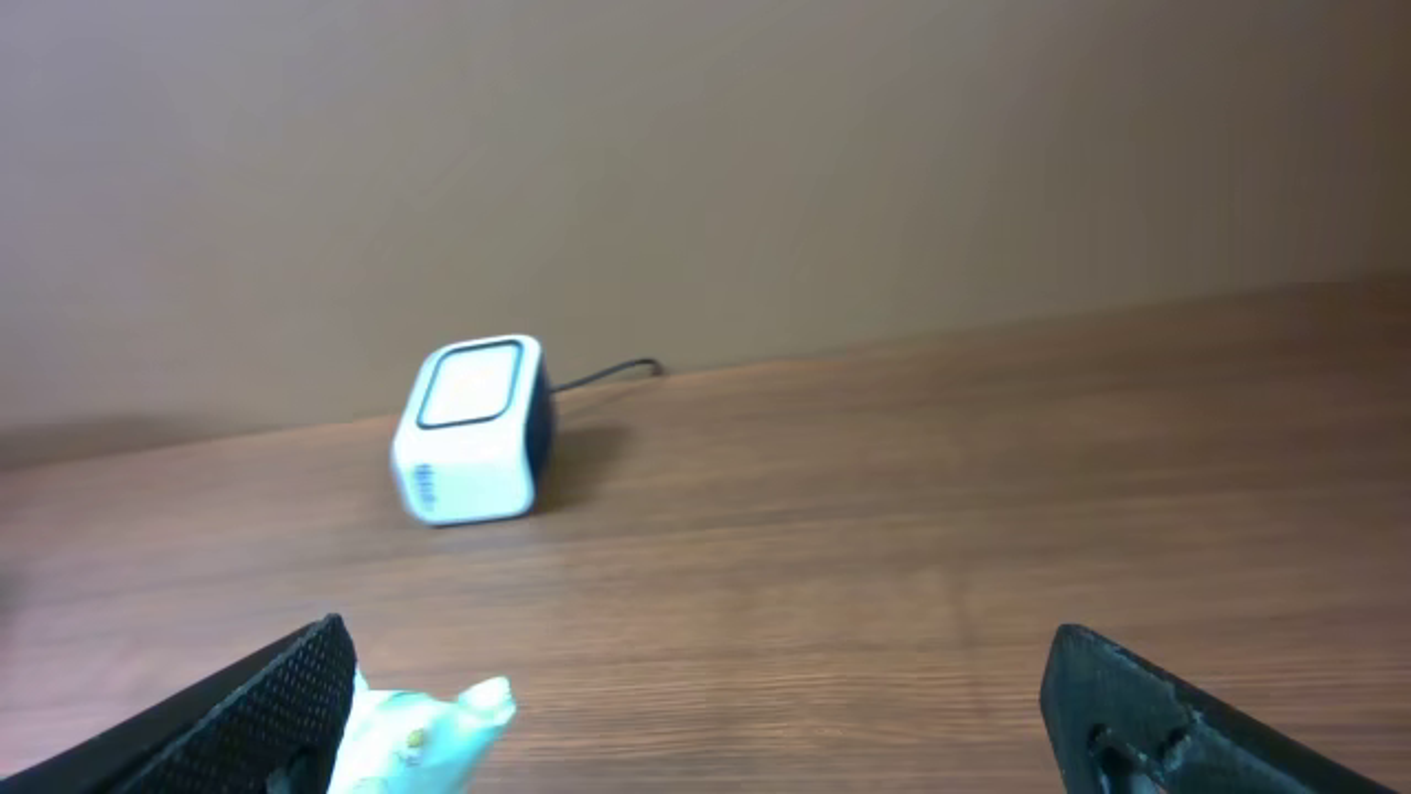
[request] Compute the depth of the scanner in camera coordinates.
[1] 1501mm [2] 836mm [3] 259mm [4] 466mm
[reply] 4
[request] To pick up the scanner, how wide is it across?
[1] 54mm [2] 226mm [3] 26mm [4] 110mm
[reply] 4
